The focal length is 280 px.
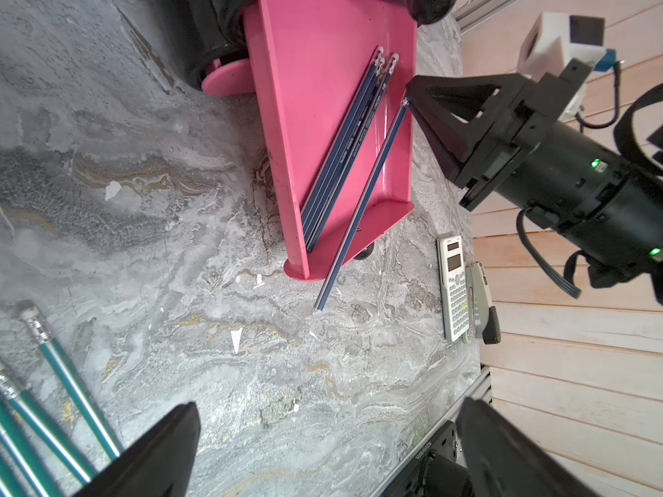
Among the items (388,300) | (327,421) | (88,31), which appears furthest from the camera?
(388,300)

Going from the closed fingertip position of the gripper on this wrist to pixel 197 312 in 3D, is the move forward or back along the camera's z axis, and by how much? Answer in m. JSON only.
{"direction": "forward", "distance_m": 0.111}

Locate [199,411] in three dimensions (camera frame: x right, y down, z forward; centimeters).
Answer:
(-9.8, 11.3, 20.3)

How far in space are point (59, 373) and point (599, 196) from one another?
13.20 inches

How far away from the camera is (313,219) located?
231 mm

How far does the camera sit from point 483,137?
7.35 inches

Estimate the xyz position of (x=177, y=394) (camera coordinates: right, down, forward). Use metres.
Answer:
(-0.109, 0.096, 0.193)

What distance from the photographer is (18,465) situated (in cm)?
13.9

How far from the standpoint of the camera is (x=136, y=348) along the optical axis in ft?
0.59

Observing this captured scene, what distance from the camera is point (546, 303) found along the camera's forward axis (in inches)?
22.18

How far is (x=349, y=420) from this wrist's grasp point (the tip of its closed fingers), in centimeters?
25.6

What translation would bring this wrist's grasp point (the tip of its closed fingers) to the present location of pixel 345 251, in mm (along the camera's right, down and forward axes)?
(12, -50, 130)

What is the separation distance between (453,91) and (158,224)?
236mm

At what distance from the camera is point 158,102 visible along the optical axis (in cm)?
19.5

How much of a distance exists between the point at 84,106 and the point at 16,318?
11.8 centimetres

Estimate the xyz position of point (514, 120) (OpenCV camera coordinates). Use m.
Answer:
(0.116, -0.076, 0.179)

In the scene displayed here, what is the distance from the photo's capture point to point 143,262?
184 millimetres

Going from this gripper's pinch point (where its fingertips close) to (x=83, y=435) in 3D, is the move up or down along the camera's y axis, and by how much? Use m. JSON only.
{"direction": "down", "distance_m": 0.050}

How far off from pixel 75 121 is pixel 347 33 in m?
0.20

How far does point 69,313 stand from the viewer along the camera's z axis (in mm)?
158

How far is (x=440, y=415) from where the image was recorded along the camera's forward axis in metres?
0.47

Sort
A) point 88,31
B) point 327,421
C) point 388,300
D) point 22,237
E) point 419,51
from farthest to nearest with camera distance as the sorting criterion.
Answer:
point 419,51 > point 388,300 > point 327,421 > point 88,31 > point 22,237

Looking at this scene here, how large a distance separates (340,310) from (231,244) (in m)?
0.14

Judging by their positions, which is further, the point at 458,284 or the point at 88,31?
the point at 458,284

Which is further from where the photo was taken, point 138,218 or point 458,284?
point 458,284

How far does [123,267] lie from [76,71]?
0.11 metres

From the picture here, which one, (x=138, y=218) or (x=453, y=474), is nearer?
(x=138, y=218)
